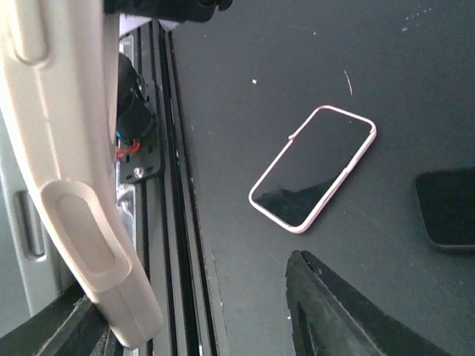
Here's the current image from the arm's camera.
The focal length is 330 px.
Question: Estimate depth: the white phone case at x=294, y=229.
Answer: 33.7 cm

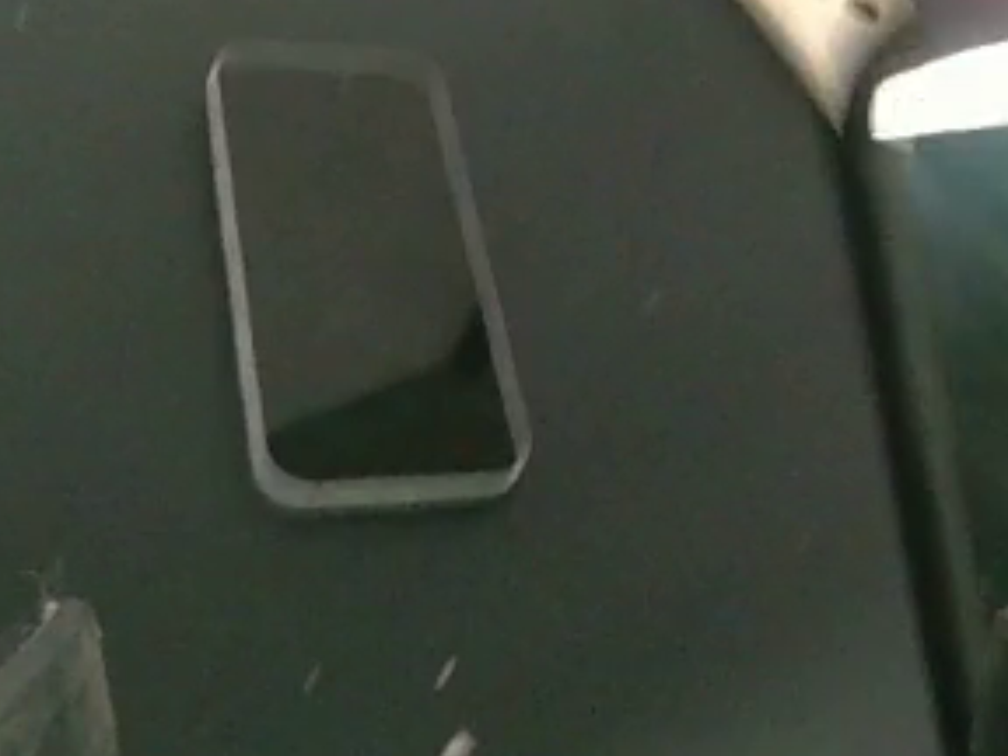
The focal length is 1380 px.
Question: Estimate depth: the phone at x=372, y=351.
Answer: 36.4 cm

